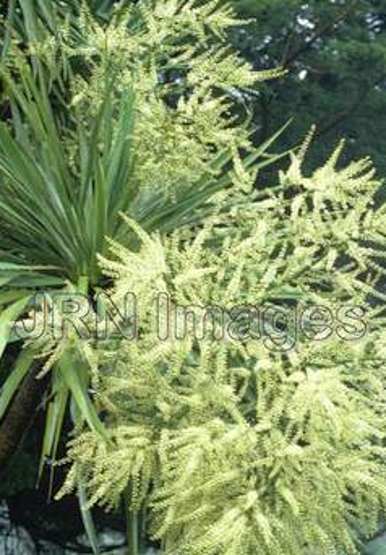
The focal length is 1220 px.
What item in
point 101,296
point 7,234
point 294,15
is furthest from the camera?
point 294,15

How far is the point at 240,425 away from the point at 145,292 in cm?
51

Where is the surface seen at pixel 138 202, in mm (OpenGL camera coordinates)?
(-212, 293, -4774)

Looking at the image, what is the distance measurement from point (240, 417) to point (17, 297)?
3.54ft

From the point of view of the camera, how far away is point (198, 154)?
484cm

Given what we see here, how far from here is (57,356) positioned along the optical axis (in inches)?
150

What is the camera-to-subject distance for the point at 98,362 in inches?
151

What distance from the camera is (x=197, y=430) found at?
10.6ft

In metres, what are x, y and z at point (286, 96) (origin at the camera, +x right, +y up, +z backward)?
(0.70, 1.37, -9.29)

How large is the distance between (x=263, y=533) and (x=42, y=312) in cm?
113

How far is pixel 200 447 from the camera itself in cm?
324

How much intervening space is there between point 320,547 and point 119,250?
1.29 meters

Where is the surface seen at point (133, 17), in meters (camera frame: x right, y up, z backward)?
(-0.30, 1.31, -6.19)

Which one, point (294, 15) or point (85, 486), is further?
point (294, 15)

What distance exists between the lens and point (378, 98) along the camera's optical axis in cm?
916

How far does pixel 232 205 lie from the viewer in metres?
4.69

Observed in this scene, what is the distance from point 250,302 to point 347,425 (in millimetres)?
561

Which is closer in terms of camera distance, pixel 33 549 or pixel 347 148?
pixel 347 148

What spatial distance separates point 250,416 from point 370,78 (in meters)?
5.50

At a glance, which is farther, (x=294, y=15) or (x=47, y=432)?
(x=294, y=15)

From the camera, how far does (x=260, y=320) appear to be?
3.75 metres

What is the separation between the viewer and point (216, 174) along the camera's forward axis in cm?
498

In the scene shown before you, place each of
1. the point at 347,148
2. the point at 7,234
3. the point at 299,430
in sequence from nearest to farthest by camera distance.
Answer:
the point at 299,430
the point at 7,234
the point at 347,148
